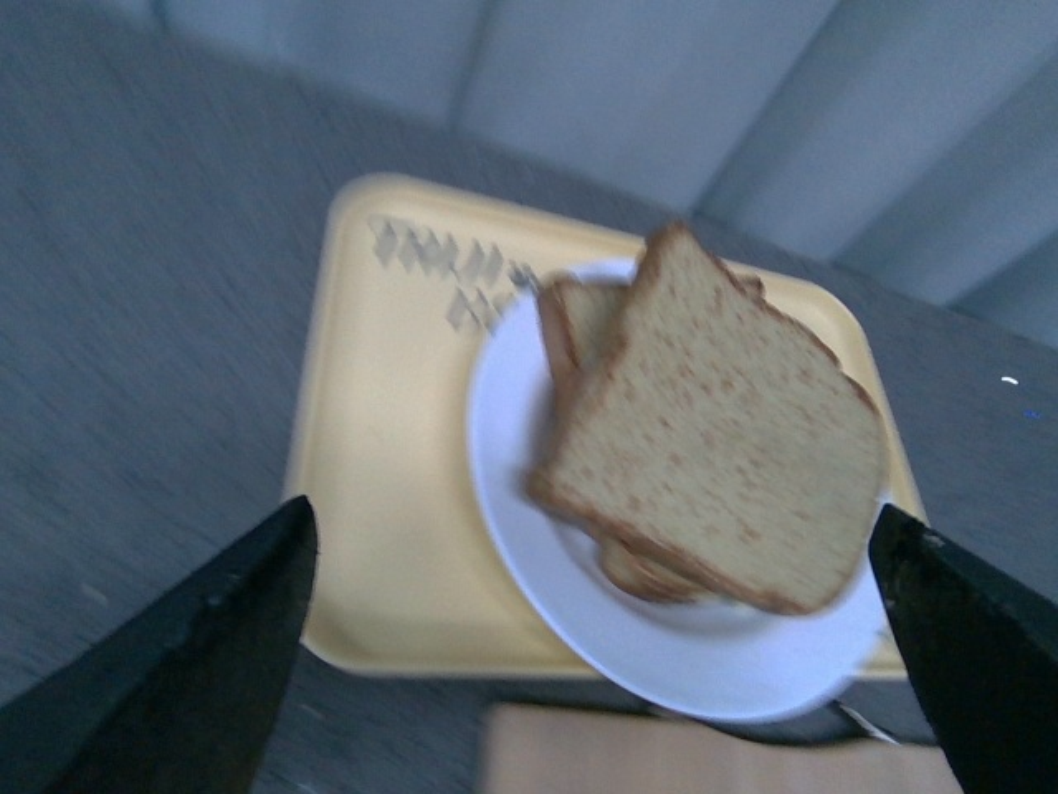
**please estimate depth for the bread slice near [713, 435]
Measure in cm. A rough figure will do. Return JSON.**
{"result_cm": 24}

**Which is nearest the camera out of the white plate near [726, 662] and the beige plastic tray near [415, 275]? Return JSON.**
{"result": "white plate"}

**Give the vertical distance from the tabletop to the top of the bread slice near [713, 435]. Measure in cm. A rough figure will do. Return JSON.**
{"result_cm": 9}

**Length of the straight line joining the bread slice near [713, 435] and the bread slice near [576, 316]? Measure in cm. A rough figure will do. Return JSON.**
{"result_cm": 7}

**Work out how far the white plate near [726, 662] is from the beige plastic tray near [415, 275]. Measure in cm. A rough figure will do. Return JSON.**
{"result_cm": 22}

